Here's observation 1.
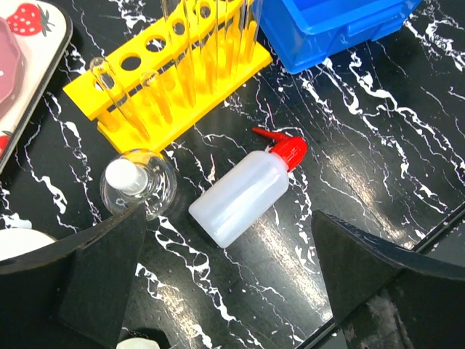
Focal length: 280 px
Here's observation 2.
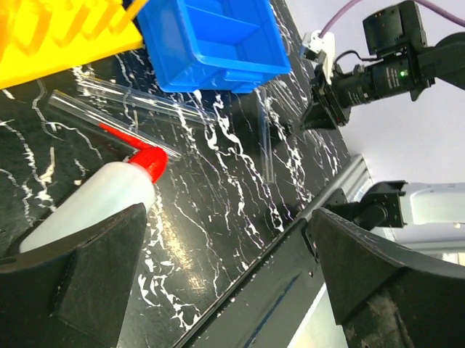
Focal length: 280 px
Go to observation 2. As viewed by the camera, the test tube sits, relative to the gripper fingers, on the left.
